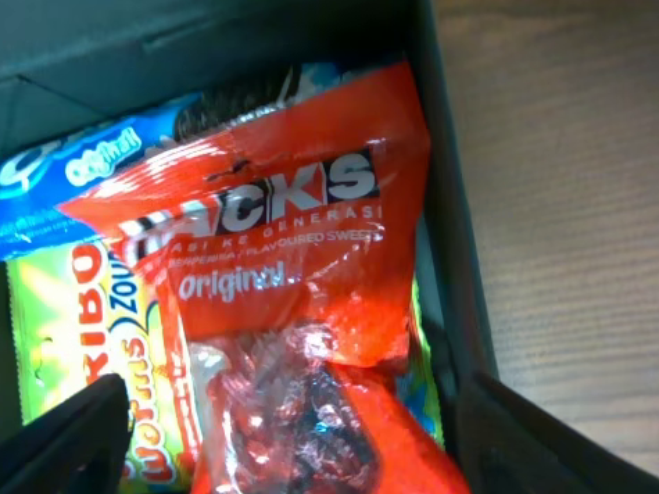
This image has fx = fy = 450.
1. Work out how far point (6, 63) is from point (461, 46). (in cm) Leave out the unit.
16.4
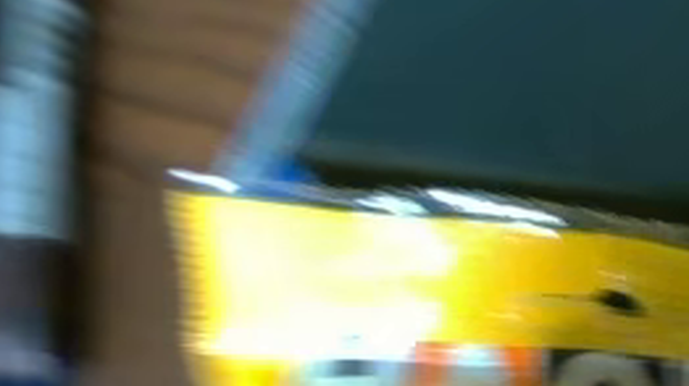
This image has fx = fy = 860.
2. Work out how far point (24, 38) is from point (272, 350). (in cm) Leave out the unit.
15.4
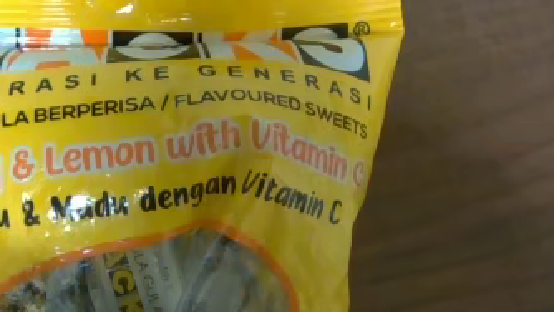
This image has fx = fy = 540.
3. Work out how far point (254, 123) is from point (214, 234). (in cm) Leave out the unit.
2.2
